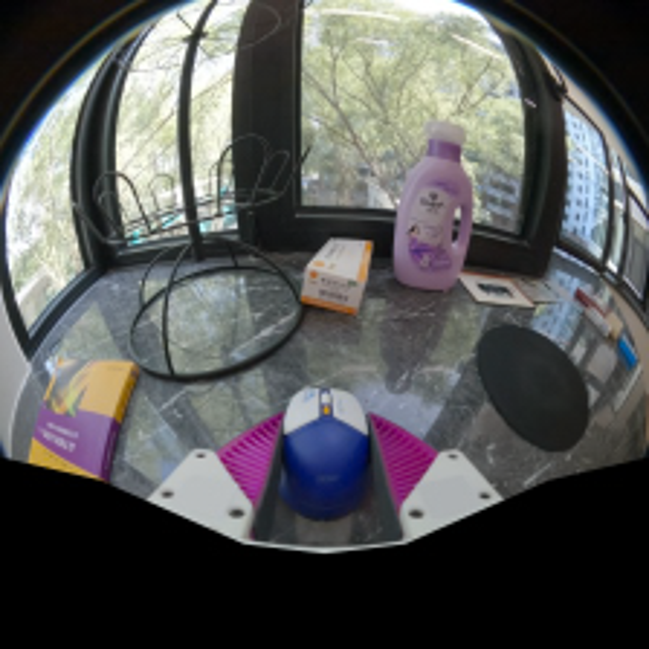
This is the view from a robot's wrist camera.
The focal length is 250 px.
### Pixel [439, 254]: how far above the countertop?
Approx. 6.4 centimeters.

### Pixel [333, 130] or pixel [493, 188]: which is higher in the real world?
Pixel [333, 130].

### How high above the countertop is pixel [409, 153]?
Approx. 21.6 centimeters.

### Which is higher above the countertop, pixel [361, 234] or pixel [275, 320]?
Pixel [361, 234].

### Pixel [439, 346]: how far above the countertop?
Approx. 0.0 centimeters.

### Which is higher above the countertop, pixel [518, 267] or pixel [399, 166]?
Pixel [399, 166].

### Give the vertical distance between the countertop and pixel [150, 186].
Approx. 18.7 centimeters.

